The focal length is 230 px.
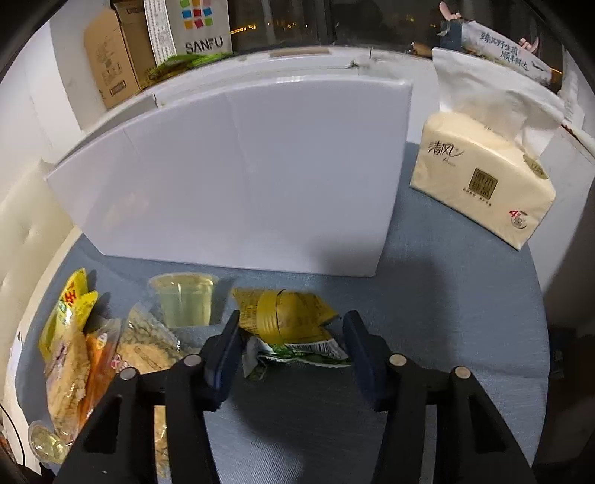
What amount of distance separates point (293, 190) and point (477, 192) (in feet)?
0.542

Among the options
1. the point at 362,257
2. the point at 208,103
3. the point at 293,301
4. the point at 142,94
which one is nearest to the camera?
the point at 208,103

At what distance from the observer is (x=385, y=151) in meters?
0.071

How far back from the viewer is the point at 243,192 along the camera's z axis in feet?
0.324

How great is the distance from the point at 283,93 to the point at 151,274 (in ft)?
0.569

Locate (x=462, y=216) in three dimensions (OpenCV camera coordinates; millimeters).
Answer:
(158, -38, 168)

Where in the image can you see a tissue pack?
(483, 179)

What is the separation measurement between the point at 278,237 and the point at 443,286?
0.384 feet

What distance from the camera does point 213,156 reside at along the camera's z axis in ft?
0.274

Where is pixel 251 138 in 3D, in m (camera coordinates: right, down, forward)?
(-0.015, -0.044, 0.075)

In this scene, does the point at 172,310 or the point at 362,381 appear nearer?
the point at 362,381

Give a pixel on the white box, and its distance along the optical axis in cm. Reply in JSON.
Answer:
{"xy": [238, 175], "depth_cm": 9.1}

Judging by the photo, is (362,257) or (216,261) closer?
(362,257)

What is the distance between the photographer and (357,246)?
0.119 metres

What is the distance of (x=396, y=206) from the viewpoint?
18.2 centimetres

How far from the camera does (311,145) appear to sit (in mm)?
75

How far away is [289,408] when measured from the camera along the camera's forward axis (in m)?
0.103

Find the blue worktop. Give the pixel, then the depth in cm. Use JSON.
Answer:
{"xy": [446, 317], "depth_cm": 12.0}

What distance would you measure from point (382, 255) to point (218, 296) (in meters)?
0.118

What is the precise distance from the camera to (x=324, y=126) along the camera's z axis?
68mm
